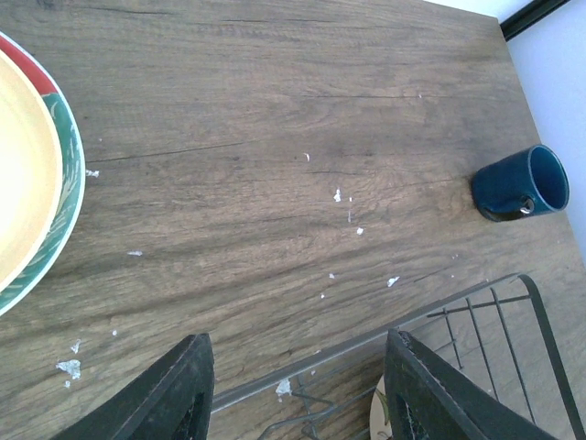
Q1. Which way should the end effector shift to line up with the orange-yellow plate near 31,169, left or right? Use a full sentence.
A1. Relative to my fingers, the orange-yellow plate near 31,169 is on my left.

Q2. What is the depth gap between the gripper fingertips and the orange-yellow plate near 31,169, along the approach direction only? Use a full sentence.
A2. The forward distance from the fingertips along the approach axis to the orange-yellow plate near 31,169 is 14.8 cm.

